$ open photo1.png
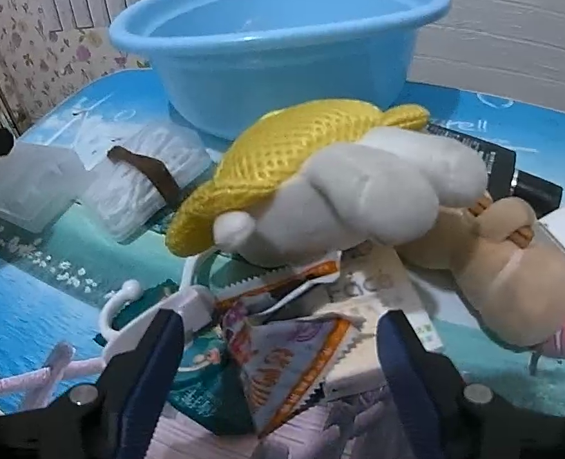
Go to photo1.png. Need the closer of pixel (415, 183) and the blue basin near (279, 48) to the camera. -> The closer one is pixel (415, 183).
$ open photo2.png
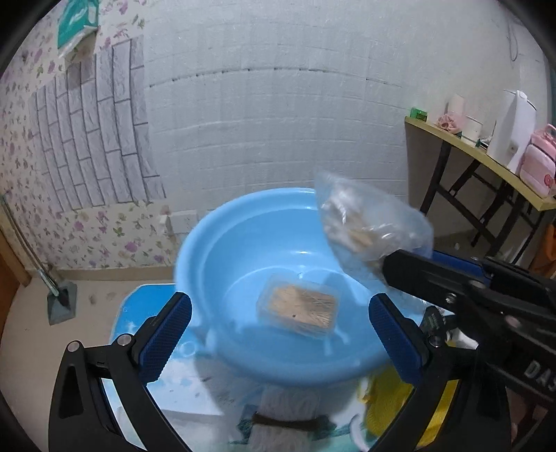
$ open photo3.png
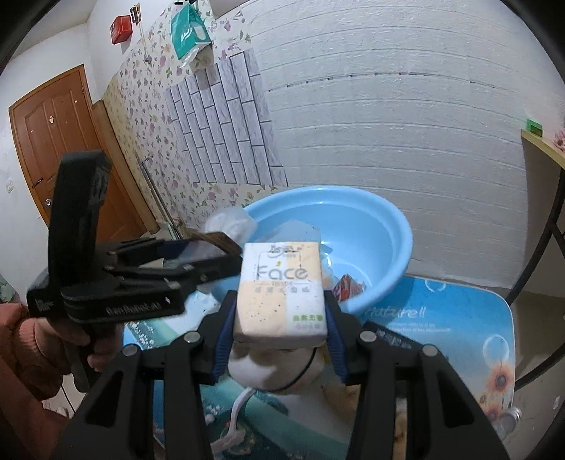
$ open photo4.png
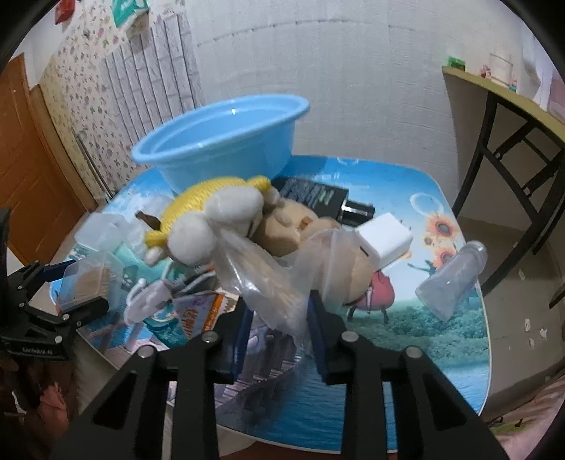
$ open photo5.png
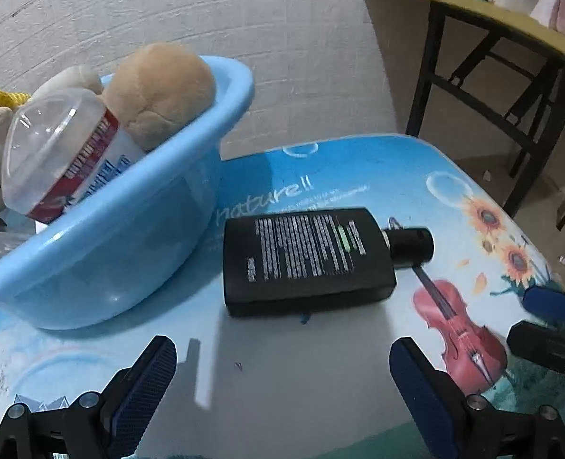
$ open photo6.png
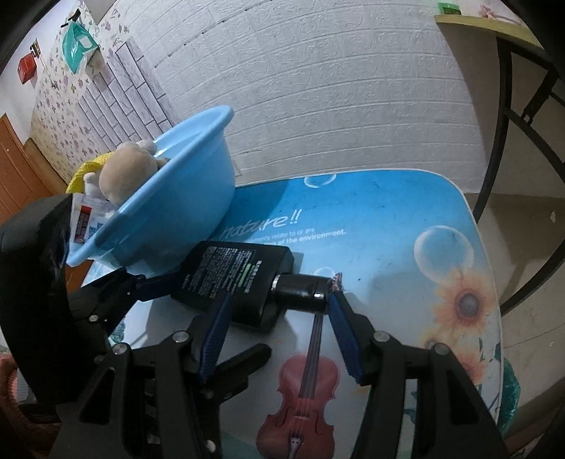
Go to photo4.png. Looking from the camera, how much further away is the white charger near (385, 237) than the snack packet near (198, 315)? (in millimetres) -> 37 mm behind.
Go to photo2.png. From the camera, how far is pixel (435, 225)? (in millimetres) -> 1027 mm, roughly.
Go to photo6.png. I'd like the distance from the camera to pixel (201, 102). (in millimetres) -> About 603 mm.
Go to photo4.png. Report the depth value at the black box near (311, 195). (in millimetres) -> Estimated at 220 mm.
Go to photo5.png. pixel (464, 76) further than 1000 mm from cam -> No
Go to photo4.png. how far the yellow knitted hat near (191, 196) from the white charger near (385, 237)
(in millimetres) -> Looks like 156 mm.
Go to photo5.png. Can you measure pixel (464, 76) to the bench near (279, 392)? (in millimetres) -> The distance is about 762 mm.
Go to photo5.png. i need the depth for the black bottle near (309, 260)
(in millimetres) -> It's about 146 mm away.
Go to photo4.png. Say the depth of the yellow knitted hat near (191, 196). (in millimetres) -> Around 142 mm.
